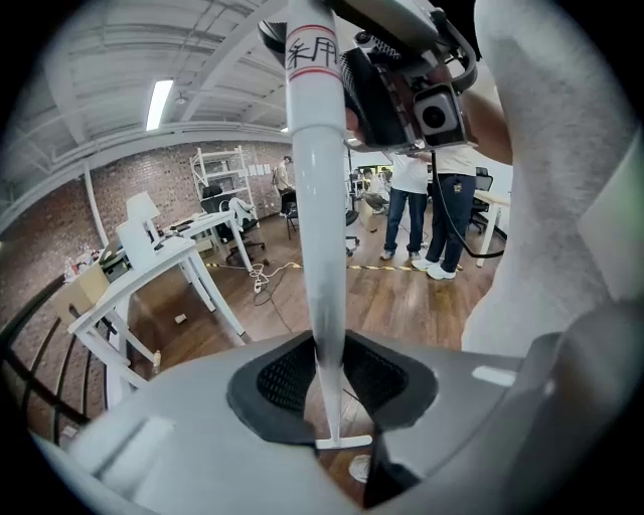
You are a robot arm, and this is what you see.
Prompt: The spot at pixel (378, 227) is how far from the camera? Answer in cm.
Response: Along the camera's viewing axis, the spot at pixel (378, 227) is 285.0 cm out.

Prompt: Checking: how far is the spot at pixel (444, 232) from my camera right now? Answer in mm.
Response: In this image, the depth of the spot at pixel (444, 232) is roughly 1329 mm.

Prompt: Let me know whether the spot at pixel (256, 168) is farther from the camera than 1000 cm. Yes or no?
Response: no

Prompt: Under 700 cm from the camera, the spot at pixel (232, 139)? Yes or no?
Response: yes

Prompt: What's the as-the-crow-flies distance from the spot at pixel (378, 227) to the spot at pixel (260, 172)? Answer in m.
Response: The Euclidean distance from the spot at pixel (378, 227) to the spot at pixel (260, 172) measures 4.113 m.

